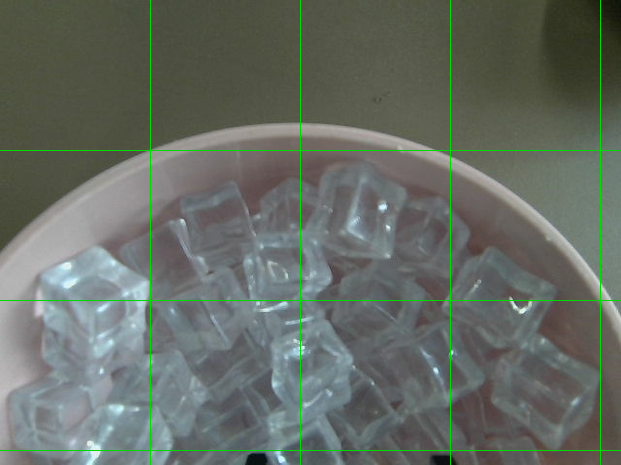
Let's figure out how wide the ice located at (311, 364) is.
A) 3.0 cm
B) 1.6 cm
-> A
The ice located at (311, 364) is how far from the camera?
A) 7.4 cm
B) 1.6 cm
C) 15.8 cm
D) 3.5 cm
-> C
